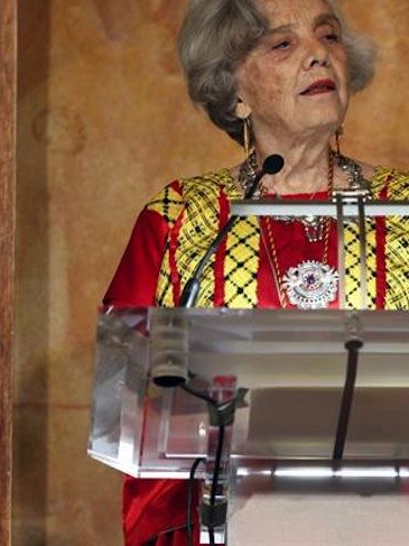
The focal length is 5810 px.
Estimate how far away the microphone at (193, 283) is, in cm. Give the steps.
Edge pixels: (279, 154), (180, 307)
Actual size across the line of sight ≈ 33.7 cm
Size in pixels = √((279 - 180)² + (307 - 154)²) = 182 px
Depth = focal length × actual size / size in pixels = 5810 × 33.7 / 182 = 1075.8 cm
